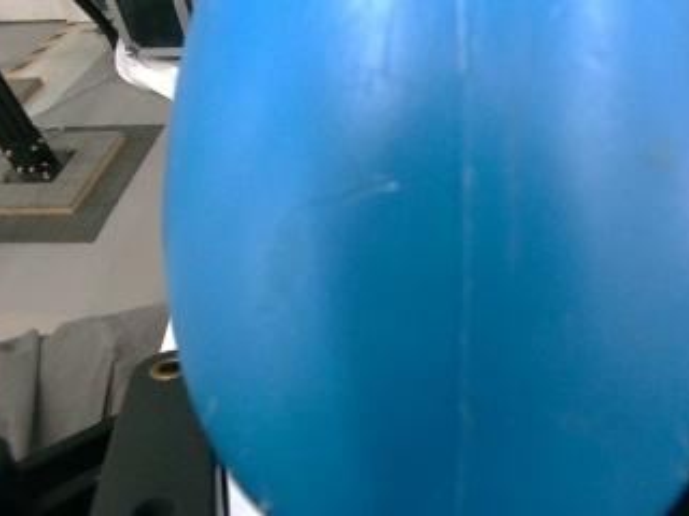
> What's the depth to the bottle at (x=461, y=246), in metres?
approximately 0.042 m
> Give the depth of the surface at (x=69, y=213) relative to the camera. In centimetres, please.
approximately 141.0 cm
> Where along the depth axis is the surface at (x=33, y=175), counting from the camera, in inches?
approximately 58.6 in
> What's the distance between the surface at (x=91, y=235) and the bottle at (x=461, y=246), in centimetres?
approximately 148.3 cm
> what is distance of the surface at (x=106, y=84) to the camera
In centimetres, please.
approximately 199.1 cm
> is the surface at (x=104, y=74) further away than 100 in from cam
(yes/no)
no
